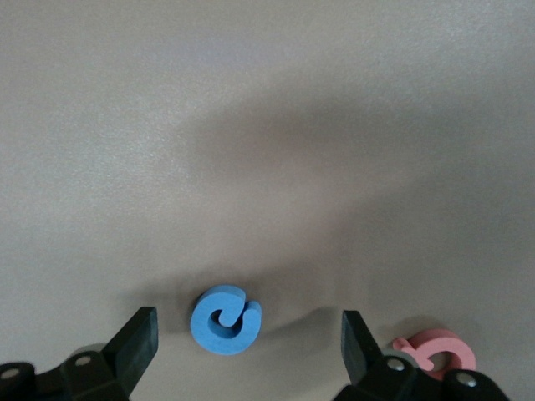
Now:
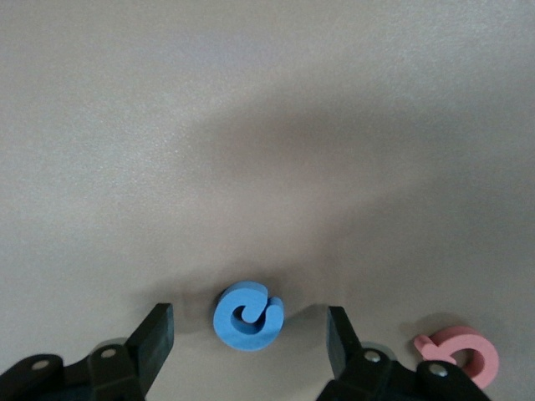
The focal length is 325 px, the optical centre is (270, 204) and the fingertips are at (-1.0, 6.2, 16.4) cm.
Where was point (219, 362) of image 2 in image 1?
[197, 366]
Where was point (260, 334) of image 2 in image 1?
[237, 338]
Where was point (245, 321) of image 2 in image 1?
[222, 325]
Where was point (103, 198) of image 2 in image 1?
[78, 202]
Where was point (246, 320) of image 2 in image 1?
[223, 324]
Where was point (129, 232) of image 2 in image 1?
[106, 236]
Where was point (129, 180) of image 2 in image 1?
[105, 184]
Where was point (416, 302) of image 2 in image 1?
[395, 305]
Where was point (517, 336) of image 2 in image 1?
[494, 338]
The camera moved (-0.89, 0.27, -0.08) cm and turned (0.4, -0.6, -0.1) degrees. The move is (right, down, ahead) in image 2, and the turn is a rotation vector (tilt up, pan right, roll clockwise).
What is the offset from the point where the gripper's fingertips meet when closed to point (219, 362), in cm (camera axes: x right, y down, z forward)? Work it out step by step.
Same point in image 1: (197, 366)
Lens distortion: small
Corrected for the turn = (197, 366) rotated by (-0.4, 0.6, 0.1) degrees = (200, 368)
Parallax in x = 200 - 219 = -19 px
Pixels from centre = 200 - 270 = -70 px
Depth = (focal length · move right - pixels from centre · move ahead) / parallax = (325 · (-0.89) - (-70) · (-0.08)) / (-19) = (-289.25 - 5.6) / (-19) = -294.85 / (-19) = 15.5 cm
Right of the camera = (x - centre x) · depth / focal length = (219 - 270) · 15.5 / 325 = -2.4 cm
Down from the camera = (y - centre y) · depth / focal length = (362 - 204) · 15.5 / 325 = 7.5 cm
Offset = (right, down, depth) - fingertips = (-2.4, 7.5, 15.5) - (-1.0, 6.2, 16.4) = (-1.4, 1.3, -0.9) cm
Between the fingers? maybe
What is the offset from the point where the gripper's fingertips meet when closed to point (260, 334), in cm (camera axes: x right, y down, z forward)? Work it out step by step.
Same point in image 1: (237, 338)
Lens distortion: small
Corrected for the turn = (237, 338) rotated by (-0.4, 0.6, 0.1) degrees = (240, 340)
Parallax in x = 240 - 260 = -20 px
Pixels from centre = 240 - 270 = -30 px
Depth = (focal length · move right - pixels from centre · move ahead) / parallax = (325 · (-0.89) - (-30) · (-0.08)) / (-20) = (-289.25 - 2.4) / (-20) = -291.65 / (-20) = 14.6 cm
Right of the camera = (x - centre x) · depth / focal length = (260 - 270) · 14.6 / 325 = -0.4 cm
Down from the camera = (y - centre y) · depth / focal length = (334 - 204) · 14.6 / 325 = 5.8 cm
Offset = (right, down, depth) - fingertips = (-0.4, 5.8, 14.6) - (-1.0, 6.2, 16.4) = (0.6, -0.4, -1.8) cm
Between the fingers? yes
